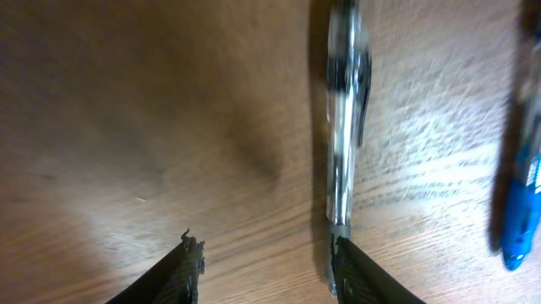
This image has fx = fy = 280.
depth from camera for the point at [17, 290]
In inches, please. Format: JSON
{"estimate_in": 6.0}
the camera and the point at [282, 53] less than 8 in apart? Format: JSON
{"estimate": true}
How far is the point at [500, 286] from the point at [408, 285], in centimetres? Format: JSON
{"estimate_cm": 5.4}
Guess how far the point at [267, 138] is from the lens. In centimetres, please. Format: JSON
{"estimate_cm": 10.8}
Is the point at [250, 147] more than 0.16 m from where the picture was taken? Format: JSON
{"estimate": false}
